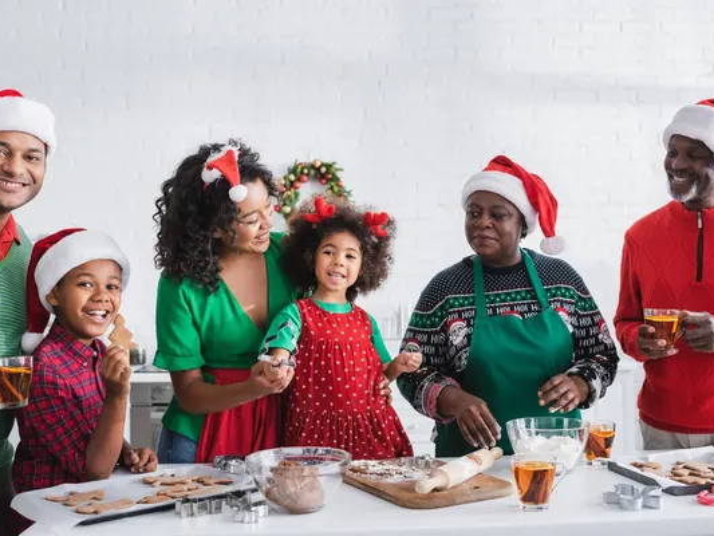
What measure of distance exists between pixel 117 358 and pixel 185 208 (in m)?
0.63

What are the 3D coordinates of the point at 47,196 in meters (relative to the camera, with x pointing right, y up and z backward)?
(-1.90, 0.44, -5.21)

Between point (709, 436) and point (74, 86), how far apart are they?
419cm

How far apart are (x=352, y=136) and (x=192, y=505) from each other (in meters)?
3.80

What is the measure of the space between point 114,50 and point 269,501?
13.5 feet

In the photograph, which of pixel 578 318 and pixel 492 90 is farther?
pixel 492 90

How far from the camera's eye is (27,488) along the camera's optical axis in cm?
212

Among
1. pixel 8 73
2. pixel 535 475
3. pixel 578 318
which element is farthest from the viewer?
pixel 8 73

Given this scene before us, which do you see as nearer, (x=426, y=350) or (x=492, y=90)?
(x=426, y=350)

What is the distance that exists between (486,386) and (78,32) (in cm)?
386

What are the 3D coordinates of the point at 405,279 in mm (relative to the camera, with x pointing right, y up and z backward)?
(302, -71, -5265)

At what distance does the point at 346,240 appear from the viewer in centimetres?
256

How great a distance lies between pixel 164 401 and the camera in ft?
14.5

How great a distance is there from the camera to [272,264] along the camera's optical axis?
99.5 inches

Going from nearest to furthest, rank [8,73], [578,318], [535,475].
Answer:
[535,475] < [578,318] < [8,73]

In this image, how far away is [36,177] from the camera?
2341mm

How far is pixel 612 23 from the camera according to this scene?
5.29 meters

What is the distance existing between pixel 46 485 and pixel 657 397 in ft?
5.95

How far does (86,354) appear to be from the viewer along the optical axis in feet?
7.26

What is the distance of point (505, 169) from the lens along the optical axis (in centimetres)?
266

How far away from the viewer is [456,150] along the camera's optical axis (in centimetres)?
528

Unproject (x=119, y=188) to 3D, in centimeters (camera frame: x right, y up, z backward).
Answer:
(-146, 49, -522)
